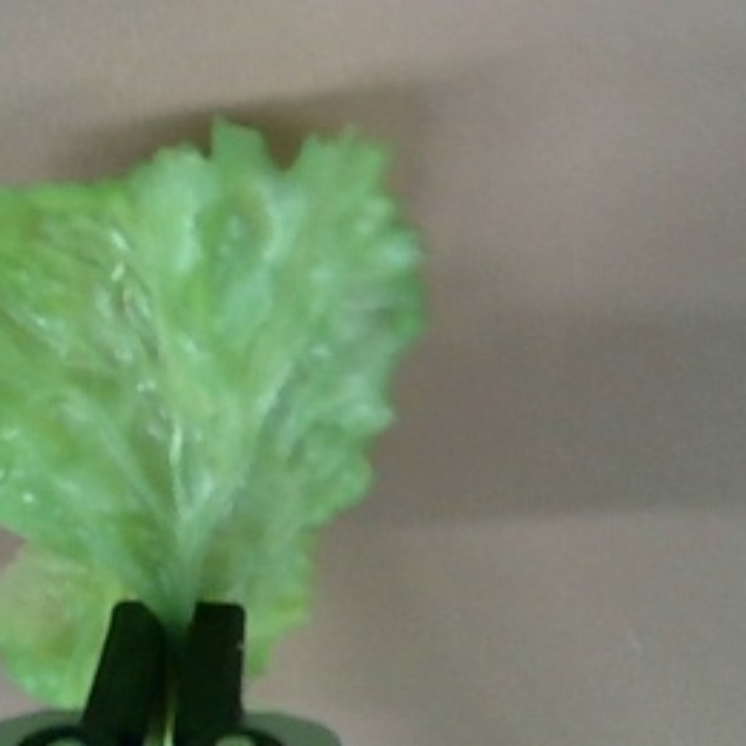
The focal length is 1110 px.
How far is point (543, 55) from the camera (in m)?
0.16
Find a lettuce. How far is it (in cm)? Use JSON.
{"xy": [139, 362], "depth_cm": 15.0}
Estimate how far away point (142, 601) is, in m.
0.15
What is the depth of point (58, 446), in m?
0.15
